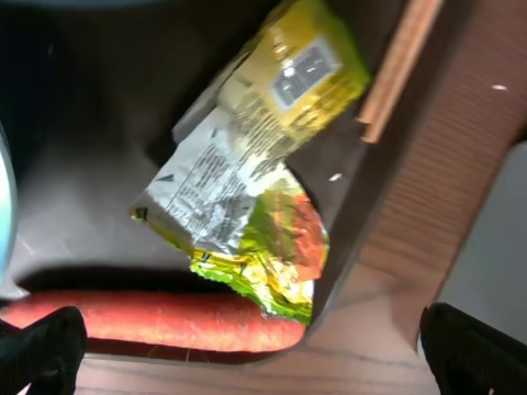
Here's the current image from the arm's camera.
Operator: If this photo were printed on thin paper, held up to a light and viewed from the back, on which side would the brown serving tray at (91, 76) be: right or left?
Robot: right
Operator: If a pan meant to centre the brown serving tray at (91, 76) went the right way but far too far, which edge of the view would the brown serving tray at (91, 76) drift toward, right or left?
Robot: right
